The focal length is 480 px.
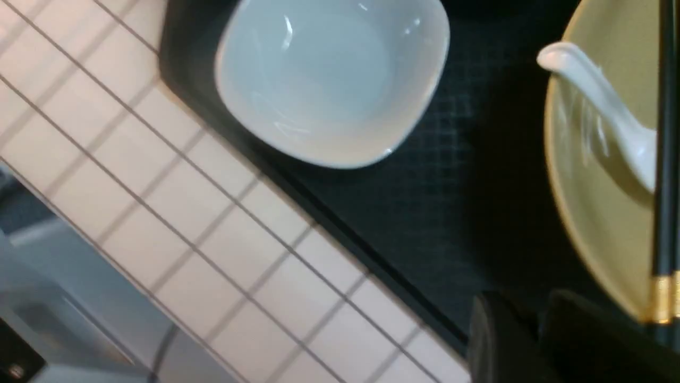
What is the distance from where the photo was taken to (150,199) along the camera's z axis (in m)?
0.326

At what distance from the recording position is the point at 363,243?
31.6 cm

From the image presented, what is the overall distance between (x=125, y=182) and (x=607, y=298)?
32.5 centimetres

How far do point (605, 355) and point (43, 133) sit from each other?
0.354 m

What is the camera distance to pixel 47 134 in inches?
13.01

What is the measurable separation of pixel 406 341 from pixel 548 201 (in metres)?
0.129

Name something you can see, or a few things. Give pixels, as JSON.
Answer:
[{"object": "chopsticks", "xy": [667, 159]}]

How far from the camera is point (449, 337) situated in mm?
314

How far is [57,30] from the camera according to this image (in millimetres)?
335

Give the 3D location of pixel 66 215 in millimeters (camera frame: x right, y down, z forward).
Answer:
(-185, 12, 328)

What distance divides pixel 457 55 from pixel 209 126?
0.562 feet

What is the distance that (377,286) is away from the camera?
319 millimetres

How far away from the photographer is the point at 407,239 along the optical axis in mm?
313

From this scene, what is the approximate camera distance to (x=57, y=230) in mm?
327

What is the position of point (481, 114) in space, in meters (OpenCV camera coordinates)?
(0.092, -0.054, 0.313)
